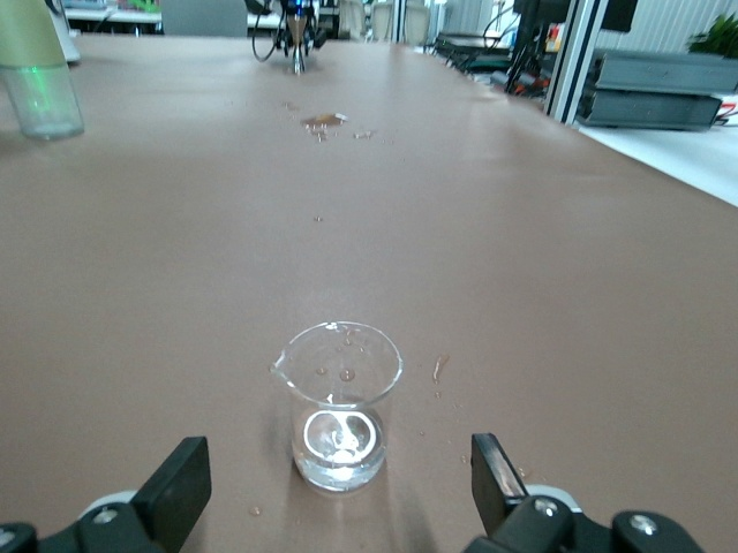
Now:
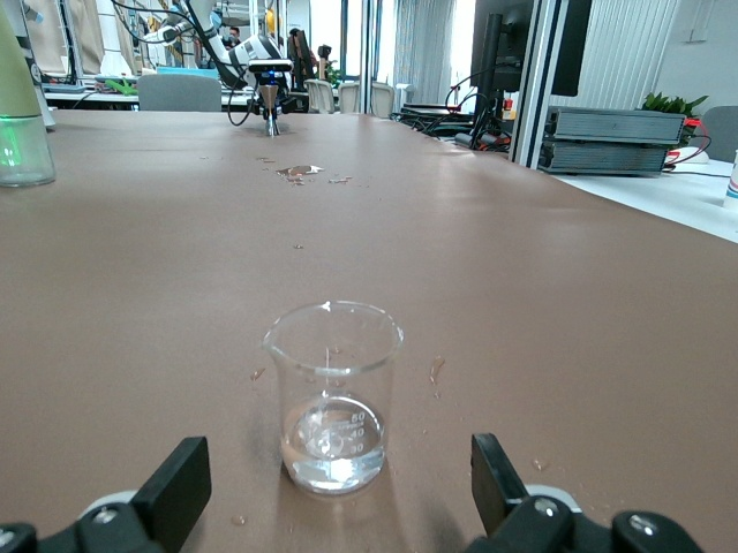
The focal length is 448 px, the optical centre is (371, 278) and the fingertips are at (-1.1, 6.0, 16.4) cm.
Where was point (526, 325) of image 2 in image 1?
[535, 318]
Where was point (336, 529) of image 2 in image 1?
[336, 524]
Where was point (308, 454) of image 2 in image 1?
[313, 456]
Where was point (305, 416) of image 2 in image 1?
[310, 421]
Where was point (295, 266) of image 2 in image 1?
[314, 243]
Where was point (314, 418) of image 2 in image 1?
[319, 423]
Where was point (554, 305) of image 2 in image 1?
[566, 296]
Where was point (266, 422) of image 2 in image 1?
[281, 415]
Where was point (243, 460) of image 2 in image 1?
[260, 453]
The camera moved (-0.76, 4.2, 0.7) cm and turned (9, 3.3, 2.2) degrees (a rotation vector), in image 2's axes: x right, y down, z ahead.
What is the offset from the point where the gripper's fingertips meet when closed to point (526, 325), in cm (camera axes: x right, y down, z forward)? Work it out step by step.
Same point in image 1: (535, 318)
Lens distortion: small
Corrected for the turn = (535, 318) rotated by (-9, -3.3, -2.2) degrees = (513, 383)
Disparity in y = 383 - 325 = 58 px
Pixels from centre = 383 - 278 = 105 px
Depth = (focal length × move down - pixels from centre × move ahead) / disparity = (448 × 4.2 - 105 × 0.7) / 58 = (1881.6 - 73.5) / 58 = 1808.1 / 58 = 31.2 cm
Right of the camera = (x - centre x) × depth / focal length = (526 - 371) × 31.2 / 448 = 10.8 cm
Down from the camera = (y - centre y) × depth / focal length = (325 - 278) × 31.2 / 448 = 3.3 cm
Offset = (right, down, depth) - fingertips = (10.8, 3.3, 31.2) - (-1.1, 6.0, 16.4) = (11.9, -2.7, 14.8) cm
Between the fingers? no
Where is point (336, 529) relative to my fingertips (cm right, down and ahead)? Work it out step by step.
Same point in image 1: (336, 524)
Lens distortion: small
Corrected for the turn = (336, 524) rotated by (-9, -3.3, -2.2) degrees = (317, 629)
Disparity in y = 629 - 529 = 100 px
Pixels from centre = 629 - 278 = 351 px
Depth = (focal length × move down - pixels from centre × move ahead) / disparity = (448 × 4.2 - 351 × 0.7) / 100 = (1881.6 - 245.7) / 100 = 1635.9 / 100 = 16.4 cm
Right of the camera = (x - centre x) × depth / focal length = (336 - 371) × 16.4 / 448 = -1.3 cm
Down from the camera = (y - centre y) × depth / focal length = (529 - 278) × 16.4 / 448 = 9.2 cm
Offset = (right, down, depth) - fingertips = (-1.3, 9.2, 16.4) - (-1.1, 6.0, 16.4) = (-0.2, 3.2, 0.0) cm
Between the fingers? no
